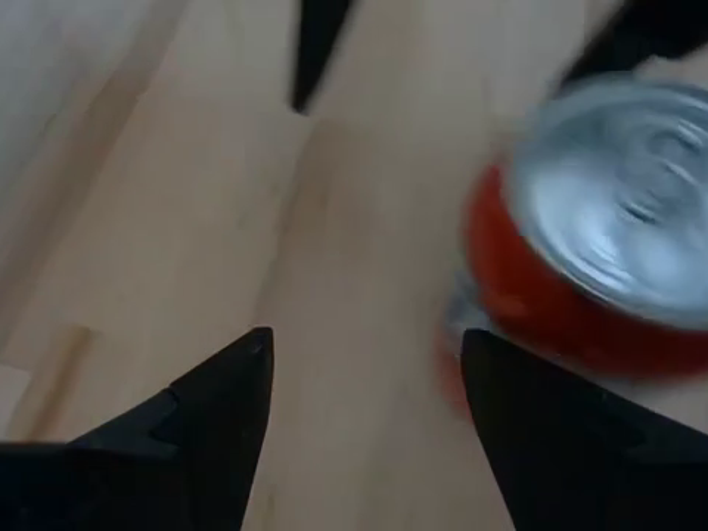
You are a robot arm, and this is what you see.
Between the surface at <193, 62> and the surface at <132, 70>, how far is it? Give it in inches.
1.6 inches.

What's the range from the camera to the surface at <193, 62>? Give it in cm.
29.4 centimetres.

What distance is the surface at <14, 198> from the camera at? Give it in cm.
25.7 centimetres.

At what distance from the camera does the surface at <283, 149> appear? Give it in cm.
26.0 centimetres.

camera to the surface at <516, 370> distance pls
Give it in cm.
8.4 centimetres.

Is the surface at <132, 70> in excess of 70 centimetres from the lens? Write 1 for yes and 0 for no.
0

